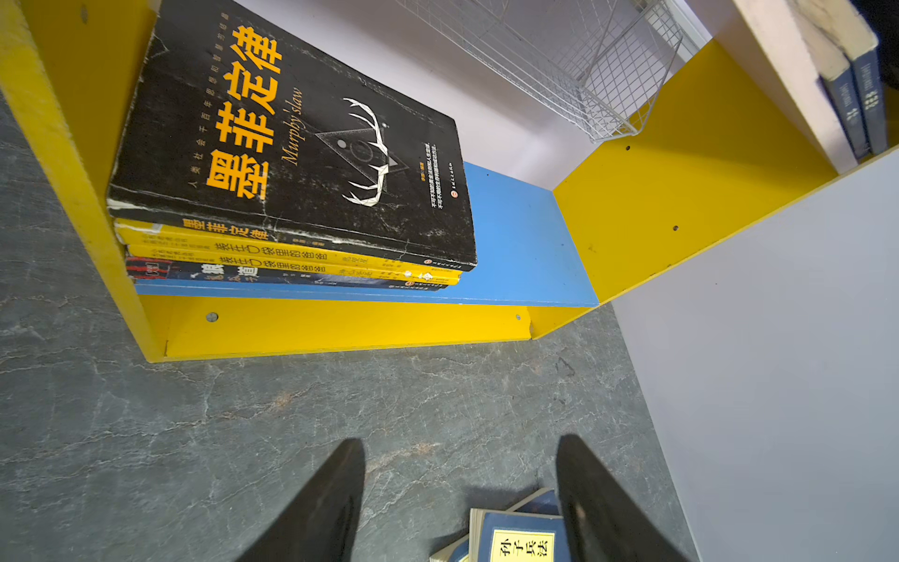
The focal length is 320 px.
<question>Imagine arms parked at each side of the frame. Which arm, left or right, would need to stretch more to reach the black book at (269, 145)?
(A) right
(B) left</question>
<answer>A</answer>
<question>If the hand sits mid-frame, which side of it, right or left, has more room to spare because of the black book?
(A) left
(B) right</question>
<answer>B</answer>
